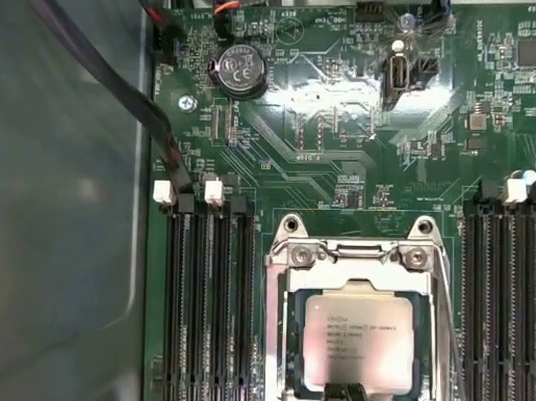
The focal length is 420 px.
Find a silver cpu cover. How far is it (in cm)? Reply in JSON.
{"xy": [360, 294], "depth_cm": 16.5}
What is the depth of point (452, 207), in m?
0.171
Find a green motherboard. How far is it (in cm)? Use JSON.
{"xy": [318, 149], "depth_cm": 17.6}
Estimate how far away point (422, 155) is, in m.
0.173
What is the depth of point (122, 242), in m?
0.164
